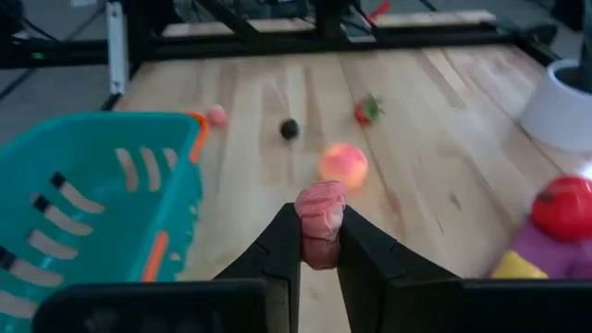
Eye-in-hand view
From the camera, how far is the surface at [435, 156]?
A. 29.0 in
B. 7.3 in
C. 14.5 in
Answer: C. 14.5 in
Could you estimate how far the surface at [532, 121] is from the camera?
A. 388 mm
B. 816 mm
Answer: A. 388 mm
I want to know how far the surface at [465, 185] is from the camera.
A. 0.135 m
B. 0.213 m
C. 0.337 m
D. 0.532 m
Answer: C. 0.337 m
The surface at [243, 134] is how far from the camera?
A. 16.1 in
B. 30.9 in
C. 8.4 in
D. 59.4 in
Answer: A. 16.1 in
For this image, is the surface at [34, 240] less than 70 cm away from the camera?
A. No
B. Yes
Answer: B. Yes
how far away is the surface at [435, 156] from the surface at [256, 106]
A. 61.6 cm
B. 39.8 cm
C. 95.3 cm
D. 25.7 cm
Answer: D. 25.7 cm
